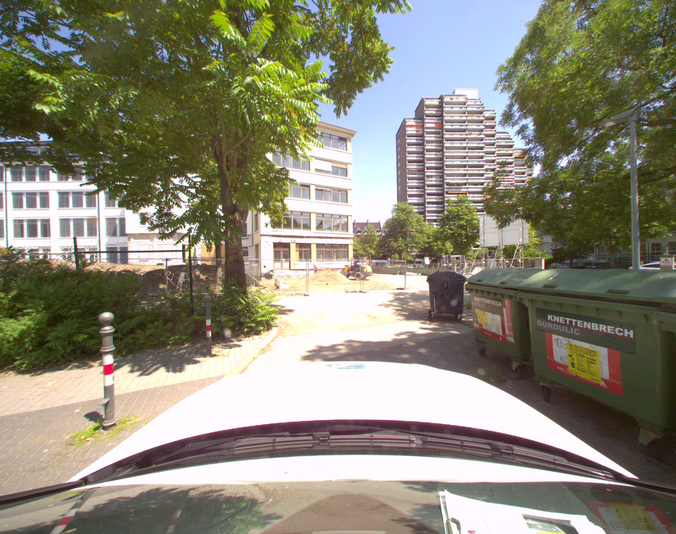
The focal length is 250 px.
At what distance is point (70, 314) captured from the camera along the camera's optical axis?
4381 millimetres

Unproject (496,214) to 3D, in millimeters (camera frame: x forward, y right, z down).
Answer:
(10358, 6300, -2065)

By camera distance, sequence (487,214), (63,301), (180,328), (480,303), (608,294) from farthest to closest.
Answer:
1. (487,214)
2. (180,328)
3. (63,301)
4. (480,303)
5. (608,294)

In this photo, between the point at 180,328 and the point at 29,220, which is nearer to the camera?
the point at 180,328

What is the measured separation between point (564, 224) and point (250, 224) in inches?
1354

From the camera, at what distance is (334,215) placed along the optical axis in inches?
1428

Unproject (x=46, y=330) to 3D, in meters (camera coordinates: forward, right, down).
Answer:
(4.09, -4.78, 1.03)

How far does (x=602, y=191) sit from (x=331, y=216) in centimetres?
3109

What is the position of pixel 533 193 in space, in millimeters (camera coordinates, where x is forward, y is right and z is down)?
(9242, 6969, -2590)

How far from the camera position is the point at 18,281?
4.52m

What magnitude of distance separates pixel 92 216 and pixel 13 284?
45031 millimetres

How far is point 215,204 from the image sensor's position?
5.78 meters

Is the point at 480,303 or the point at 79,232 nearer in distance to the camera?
the point at 480,303

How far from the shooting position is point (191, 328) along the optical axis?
505 cm

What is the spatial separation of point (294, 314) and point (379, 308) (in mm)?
3213

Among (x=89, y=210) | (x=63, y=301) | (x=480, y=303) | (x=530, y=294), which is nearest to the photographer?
(x=530, y=294)

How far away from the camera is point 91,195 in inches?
226

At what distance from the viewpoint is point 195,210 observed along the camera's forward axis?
4.64 metres

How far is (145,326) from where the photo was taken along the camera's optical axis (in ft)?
17.2

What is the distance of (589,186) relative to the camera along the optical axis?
33.6ft

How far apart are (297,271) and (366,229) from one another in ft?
87.8

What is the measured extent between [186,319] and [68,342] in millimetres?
1751

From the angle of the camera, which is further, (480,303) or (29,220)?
(29,220)
